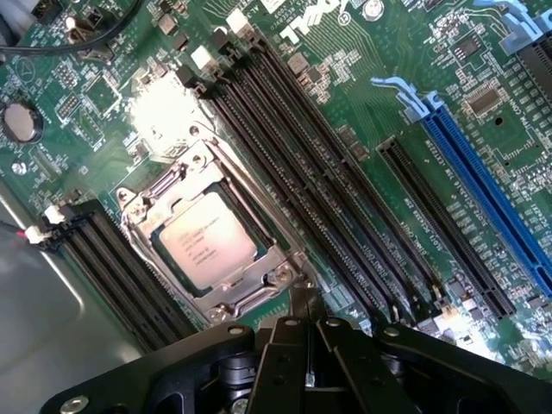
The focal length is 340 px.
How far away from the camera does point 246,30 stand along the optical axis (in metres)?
0.132

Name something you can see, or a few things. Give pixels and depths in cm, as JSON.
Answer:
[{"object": "green circuit board", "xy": [163, 111], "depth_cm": 16.6}]

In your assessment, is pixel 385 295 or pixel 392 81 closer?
pixel 392 81

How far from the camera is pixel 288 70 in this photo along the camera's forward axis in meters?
0.147

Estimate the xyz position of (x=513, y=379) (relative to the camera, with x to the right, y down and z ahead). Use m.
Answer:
(0.056, 0.040, 0.079)

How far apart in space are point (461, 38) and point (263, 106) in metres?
0.083

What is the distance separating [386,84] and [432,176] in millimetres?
43

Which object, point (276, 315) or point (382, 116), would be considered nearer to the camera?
point (382, 116)

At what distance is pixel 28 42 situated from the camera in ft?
0.575

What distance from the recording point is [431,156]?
0.142m

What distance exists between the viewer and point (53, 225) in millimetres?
180

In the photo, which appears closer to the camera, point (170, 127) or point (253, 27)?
point (253, 27)

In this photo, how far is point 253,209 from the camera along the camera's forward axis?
162 mm

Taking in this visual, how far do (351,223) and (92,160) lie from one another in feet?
0.462

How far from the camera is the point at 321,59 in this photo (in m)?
0.143

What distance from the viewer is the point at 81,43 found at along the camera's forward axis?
14.5 centimetres

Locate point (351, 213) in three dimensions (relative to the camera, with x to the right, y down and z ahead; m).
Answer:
(0.034, 0.001, 0.152)

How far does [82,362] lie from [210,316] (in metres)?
0.075
